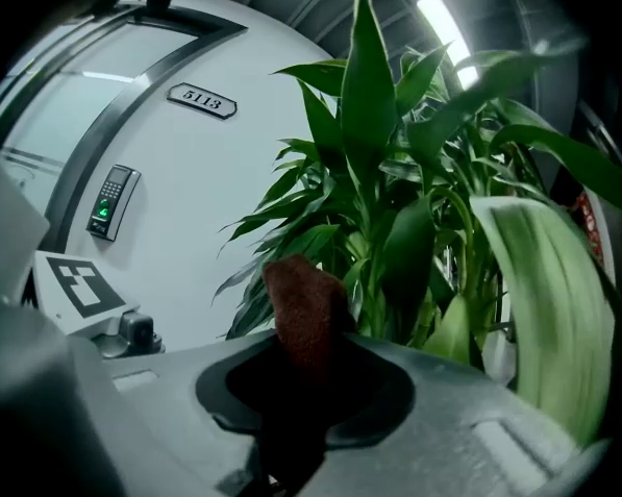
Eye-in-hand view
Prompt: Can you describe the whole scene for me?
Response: A gripper is in the foreground, with a reddish-brown object at its center. Behind it are a leafy green plant and a white wall with a number sign and a keypad device. A glass panel with a dark frame is on the left, and a bright light is overhead.

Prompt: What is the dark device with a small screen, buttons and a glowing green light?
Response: It looks like a keypad access control unit mounted on the wall.

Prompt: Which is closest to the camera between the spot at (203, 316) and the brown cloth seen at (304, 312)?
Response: the brown cloth seen at (304, 312)

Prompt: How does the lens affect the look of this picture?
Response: The wide-angle lens bends straight lines and leaves the corners dark.

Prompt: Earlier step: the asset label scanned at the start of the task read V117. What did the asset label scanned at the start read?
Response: V117

